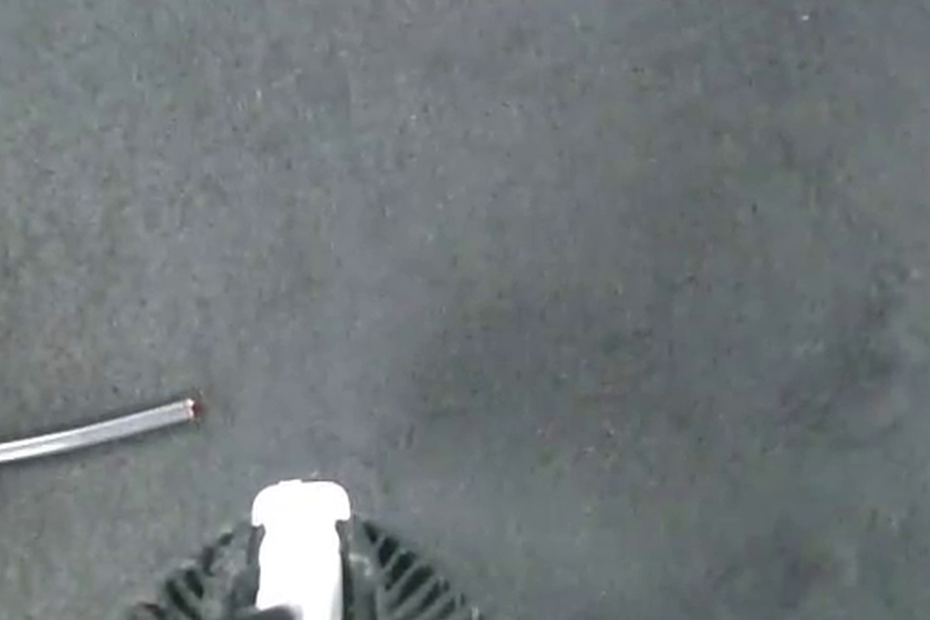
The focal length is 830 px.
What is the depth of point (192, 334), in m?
0.17
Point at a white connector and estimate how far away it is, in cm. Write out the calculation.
Location: (299, 515)
Endpoints: (259, 569), (341, 569)
Size in the image = 341 − 259 = 82 px
True size ≈ 1.2 cm
Depth = focal length × true size ÷ size in the image = 830 × 1.2 ÷ 82 = 12.1 cm
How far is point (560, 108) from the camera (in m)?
0.17
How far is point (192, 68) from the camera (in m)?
0.17
